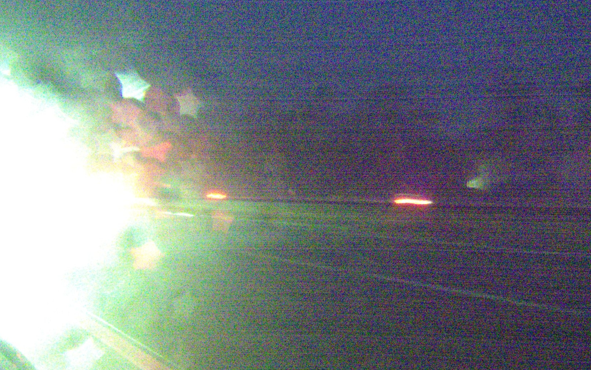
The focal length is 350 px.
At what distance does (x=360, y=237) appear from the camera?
10552mm

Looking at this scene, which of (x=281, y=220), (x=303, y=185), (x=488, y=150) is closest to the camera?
(x=281, y=220)

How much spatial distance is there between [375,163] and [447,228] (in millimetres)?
42475

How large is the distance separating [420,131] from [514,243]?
47.5 m

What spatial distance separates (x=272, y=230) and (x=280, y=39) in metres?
10.7

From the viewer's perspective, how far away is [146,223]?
1453 centimetres

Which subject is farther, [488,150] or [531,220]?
[488,150]

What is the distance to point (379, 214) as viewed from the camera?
11.0 m

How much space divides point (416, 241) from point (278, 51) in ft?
29.8

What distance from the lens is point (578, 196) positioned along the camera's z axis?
3527 centimetres

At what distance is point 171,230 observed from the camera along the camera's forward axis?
12.1 m

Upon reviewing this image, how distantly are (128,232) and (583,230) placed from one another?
12.5 meters

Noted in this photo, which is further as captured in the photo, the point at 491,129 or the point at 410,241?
the point at 491,129

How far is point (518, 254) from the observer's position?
25.0 ft

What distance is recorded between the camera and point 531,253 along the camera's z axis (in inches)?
300

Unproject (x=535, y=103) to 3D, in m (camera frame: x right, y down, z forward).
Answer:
(29.05, -9.57, 42.95)

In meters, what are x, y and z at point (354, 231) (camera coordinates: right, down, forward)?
(1.88, 1.43, 11.26)

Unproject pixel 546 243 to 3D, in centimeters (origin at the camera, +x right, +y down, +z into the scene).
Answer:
(568, 129, 808)

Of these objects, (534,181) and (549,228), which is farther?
(534,181)

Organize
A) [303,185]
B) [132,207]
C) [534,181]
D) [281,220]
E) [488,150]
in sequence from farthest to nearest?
1. [303,185]
2. [488,150]
3. [534,181]
4. [132,207]
5. [281,220]

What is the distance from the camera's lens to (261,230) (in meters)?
11.7

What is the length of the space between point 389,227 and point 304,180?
52.8m

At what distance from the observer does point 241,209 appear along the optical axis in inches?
600
